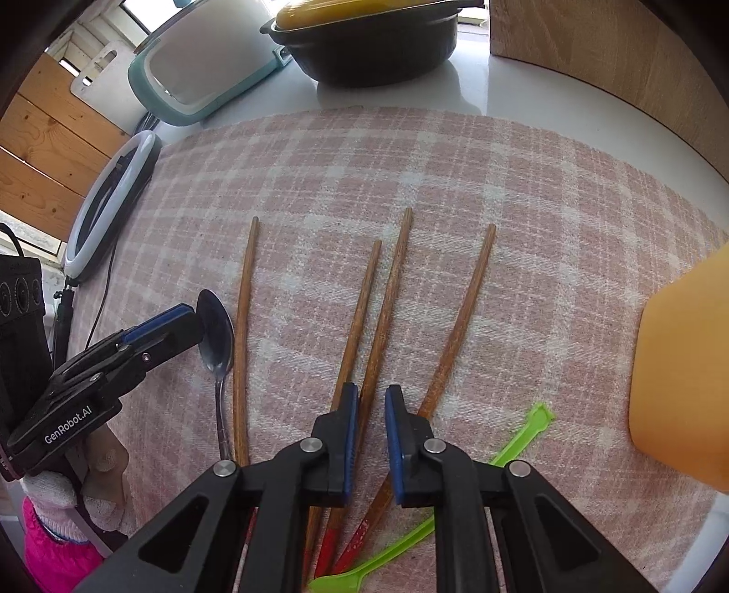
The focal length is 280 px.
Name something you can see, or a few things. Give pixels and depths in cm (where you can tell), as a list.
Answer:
- plaid cloth [523, 192]: 13.0 cm
- green plastic spoon [520, 438]: 10.7 cm
- orange cup [679, 373]

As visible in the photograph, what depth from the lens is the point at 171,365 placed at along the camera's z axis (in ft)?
0.54

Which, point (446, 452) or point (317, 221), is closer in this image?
point (446, 452)

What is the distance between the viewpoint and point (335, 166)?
163 mm

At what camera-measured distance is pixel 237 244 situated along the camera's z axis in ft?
0.56

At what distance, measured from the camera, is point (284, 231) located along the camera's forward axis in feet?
0.53

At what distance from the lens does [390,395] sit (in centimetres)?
11.1

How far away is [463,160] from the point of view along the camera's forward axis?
143 mm

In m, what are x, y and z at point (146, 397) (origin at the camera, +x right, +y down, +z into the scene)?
(-0.180, 0.065, 0.169)

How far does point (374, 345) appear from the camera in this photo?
0.434 feet

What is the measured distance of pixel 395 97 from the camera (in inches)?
6.68

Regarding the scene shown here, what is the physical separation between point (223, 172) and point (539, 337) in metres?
0.26

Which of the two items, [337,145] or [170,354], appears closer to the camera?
[170,354]

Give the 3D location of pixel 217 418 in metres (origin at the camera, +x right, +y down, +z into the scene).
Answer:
(-0.093, 0.062, 0.148)

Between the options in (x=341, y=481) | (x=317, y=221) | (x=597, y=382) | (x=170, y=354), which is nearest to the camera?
(x=341, y=481)

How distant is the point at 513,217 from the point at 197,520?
0.595 ft

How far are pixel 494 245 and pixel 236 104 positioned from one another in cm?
31.5

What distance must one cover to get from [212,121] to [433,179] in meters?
0.28
